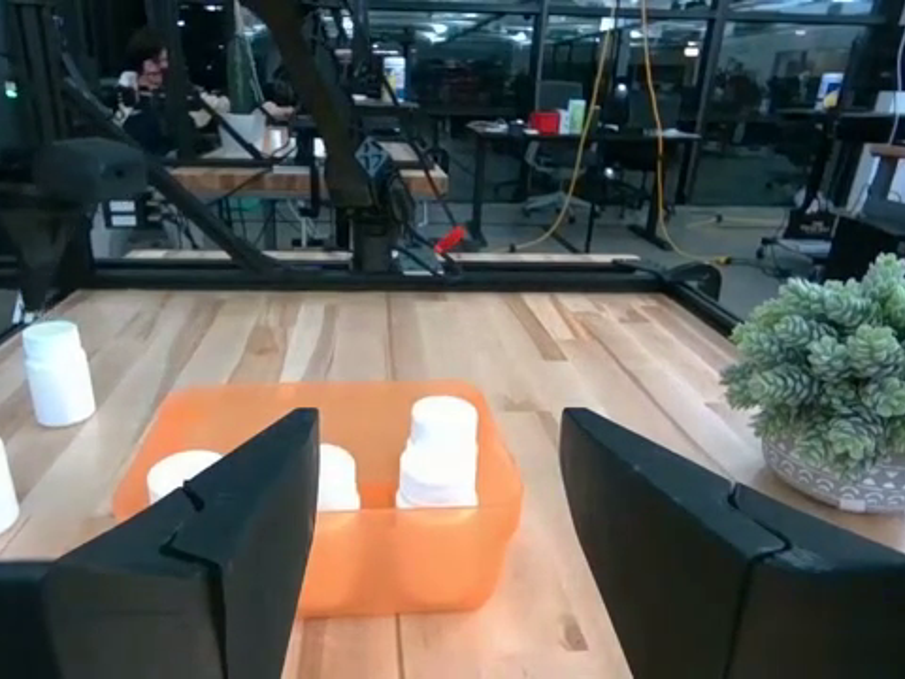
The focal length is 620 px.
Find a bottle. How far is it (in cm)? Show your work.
Pixel: (57, 364)
Endpoints: (48, 321), (67, 425)
Apparent size = √((67 - 48)² + (425 - 321)²) = 106 px
Real size ≈ 7.9 cm
Depth = focal length · real size / apparent size = 620 · 7.9 / 106 = 46.2 cm
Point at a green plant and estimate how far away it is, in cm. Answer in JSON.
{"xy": [866, 374], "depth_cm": 32.5}
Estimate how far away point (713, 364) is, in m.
0.59
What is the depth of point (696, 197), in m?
4.02
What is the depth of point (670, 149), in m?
3.89
